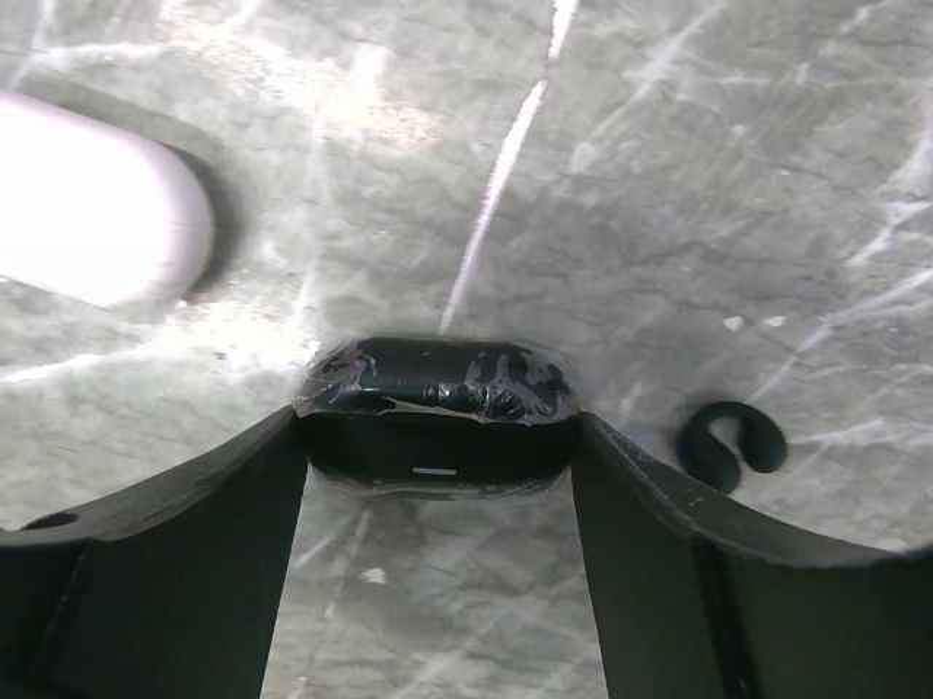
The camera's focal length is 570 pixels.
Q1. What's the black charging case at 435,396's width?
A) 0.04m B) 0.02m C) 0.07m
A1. A

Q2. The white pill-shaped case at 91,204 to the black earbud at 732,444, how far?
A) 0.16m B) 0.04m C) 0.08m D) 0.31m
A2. A

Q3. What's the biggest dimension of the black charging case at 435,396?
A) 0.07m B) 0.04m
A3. A

